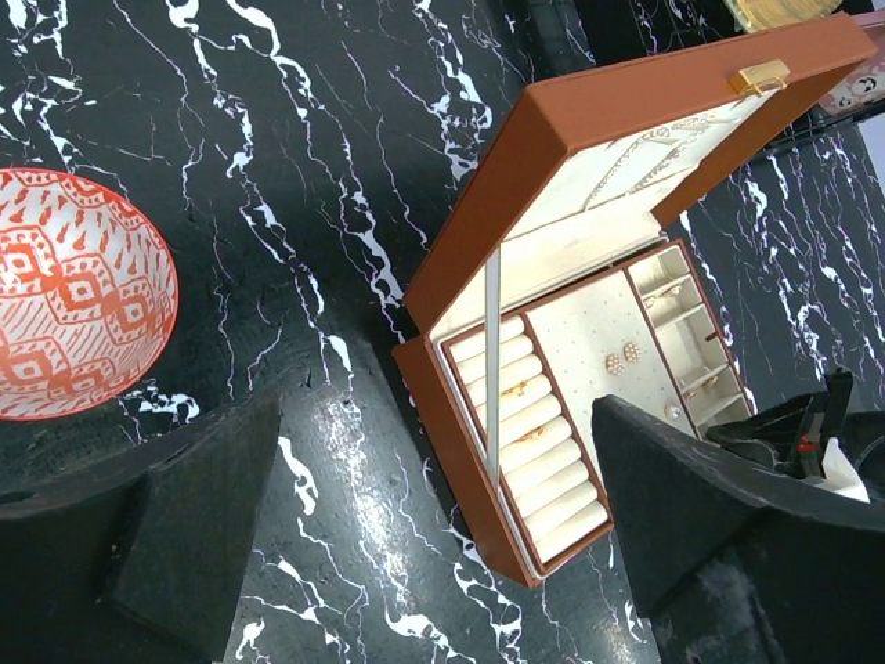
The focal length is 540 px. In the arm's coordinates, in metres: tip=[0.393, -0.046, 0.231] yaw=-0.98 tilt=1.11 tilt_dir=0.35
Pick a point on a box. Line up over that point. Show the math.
Box: at (551, 298)
Spot straight below the gripper: (293, 425)
Error right in the picture ~ 0.152 m
Error up in the picture ~ 0.087 m
Picture right, in the arm's axes = (cos(yaw), sin(yaw)) = (cos(-0.98), sin(-0.98)) = (0.557, -0.830)
Picture up, in the arm's axes = (-sin(yaw), cos(yaw)) = (0.830, 0.557)
Move = error right * picture right + error up * picture up = 0.152 * (0.557, -0.830) + 0.087 * (0.830, 0.557) = (0.157, -0.078) m
Target = tip + move = (0.393, -0.046) + (0.157, -0.078) = (0.550, -0.124) m
Length of the move = sqrt(0.157**2 + (-0.078)**2) = 0.175 m
Lined up to begin with (within 0.02 m)? 0.175 >= 0.02, so no
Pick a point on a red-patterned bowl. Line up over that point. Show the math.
Red-patterned bowl: at (87, 270)
Spot straight below the gripper: (293, 425)
Error right in the picture ~ -0.119 m
Error up in the picture ~ 0.081 m
Picture right, in the arm's axes = (cos(yaw), sin(yaw)) = (cos(-0.98), sin(-0.98)) = (0.557, -0.830)
Picture up, in the arm's axes = (-sin(yaw), cos(yaw)) = (0.830, 0.557)
Move = error right * picture right + error up * picture up = -0.119 * (0.557, -0.830) + 0.081 * (0.830, 0.557) = (0.001, 0.144) m
Target = tip + move = (0.393, -0.046) + (0.001, 0.144) = (0.394, 0.098) m
Length of the move = sqrt(0.001**2 + 0.144**2) = 0.144 m
Lined up to begin with (within 0.02 m)? 0.144 >= 0.02, so no
